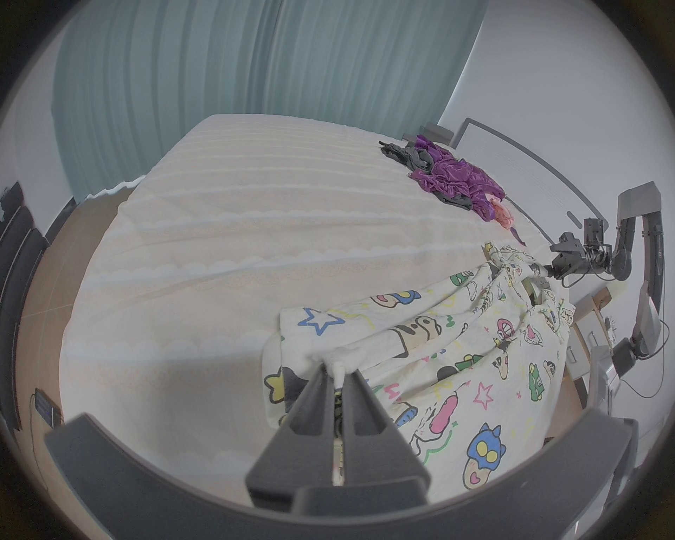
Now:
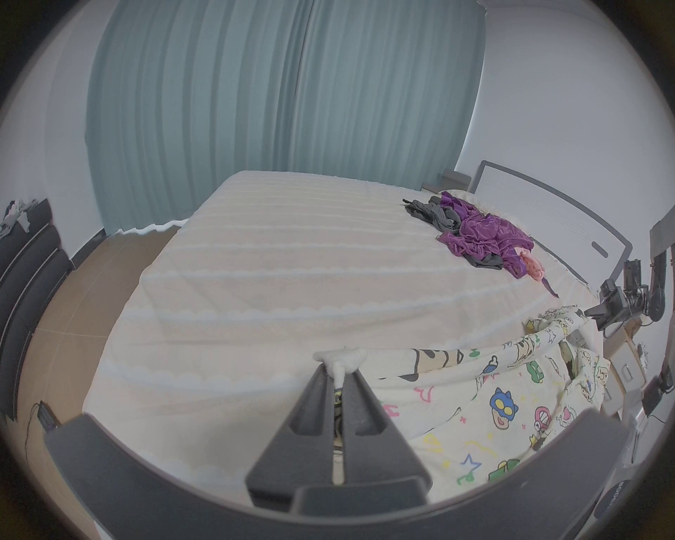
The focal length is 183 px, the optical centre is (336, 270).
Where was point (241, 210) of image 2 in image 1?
[214, 145]
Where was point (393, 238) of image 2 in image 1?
[365, 169]
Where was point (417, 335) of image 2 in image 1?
[380, 237]
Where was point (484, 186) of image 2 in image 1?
[466, 143]
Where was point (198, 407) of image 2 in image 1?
[173, 290]
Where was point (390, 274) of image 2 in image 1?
[358, 193]
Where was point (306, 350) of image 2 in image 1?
[275, 239]
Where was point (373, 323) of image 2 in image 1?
[338, 224]
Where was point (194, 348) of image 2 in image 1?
[171, 245]
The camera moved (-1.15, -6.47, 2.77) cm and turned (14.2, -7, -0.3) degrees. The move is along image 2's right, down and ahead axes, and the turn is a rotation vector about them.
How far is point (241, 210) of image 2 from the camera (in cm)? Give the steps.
Match in image 1: (214, 145)
Lens distortion: too large to triangulate
Estimated depth ≈ 43.3 cm
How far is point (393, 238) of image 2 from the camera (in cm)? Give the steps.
Match in image 1: (365, 169)
Lens distortion: too large to triangulate
Estimated depth ≈ 42.2 cm
